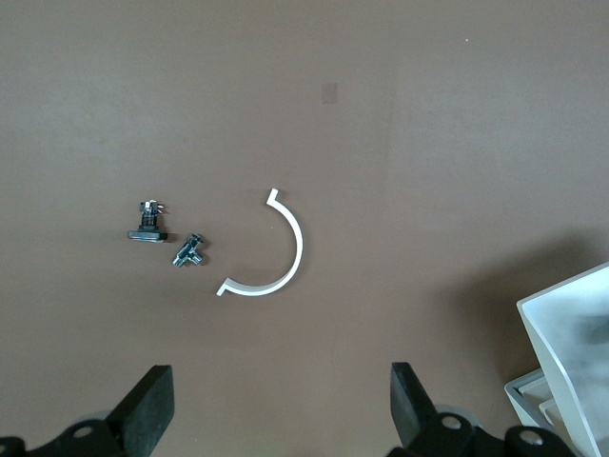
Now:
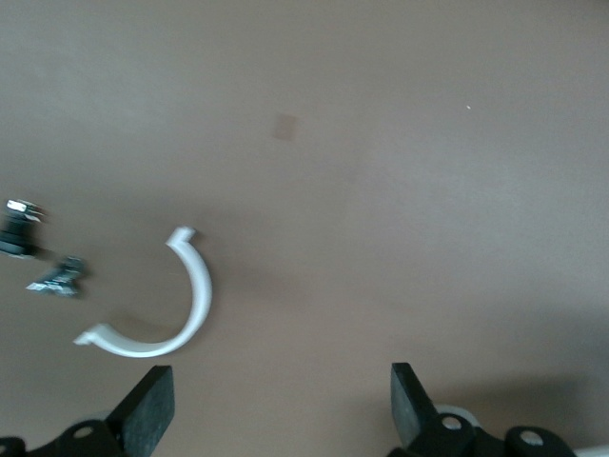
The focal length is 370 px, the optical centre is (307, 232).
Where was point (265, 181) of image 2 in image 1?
[324, 138]
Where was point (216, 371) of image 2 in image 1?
[321, 293]
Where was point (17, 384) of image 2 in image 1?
[177, 339]
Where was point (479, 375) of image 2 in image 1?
[523, 246]
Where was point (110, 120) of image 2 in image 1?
[198, 123]
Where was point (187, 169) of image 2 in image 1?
[264, 145]
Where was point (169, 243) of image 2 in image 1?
[267, 202]
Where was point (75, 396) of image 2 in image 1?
[220, 338]
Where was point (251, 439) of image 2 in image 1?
[359, 339]
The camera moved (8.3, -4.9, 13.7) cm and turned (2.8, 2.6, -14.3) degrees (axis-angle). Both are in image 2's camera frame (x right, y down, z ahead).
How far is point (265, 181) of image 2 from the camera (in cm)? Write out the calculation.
Same point in image 1: (324, 138)
Lens distortion: small
Without the rotation = (324, 138) rotated by (-2.8, -2.6, 14.3) degrees = (327, 162)
Parallax in x = 327 - 265 = 62 px
Pixels from centre = 327 - 307 = 20 px
Depth = (focal length * move right - pixels from centre * move ahead) / parallax = (370 * 8.3 - 20 * 13.7) / 62 = (3071 - 274) / 62 = 2797 / 62 = 45.1 cm
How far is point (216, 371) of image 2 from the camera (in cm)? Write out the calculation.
Same point in image 1: (321, 293)
Lens distortion: small
Without the rotation = (321, 293) rotated by (-2.8, -2.6, 14.3) degrees = (287, 311)
Parallax in x = 287 - 216 = 71 px
Pixels from centre = 287 - 307 = -20 px
Depth = (focal length * move right - pixels from centre * move ahead) / parallax = (370 * 8.3 - (-20) * 13.7) / 71 = (3071 - (-274)) / 71 = 3345 / 71 = 47.1 cm
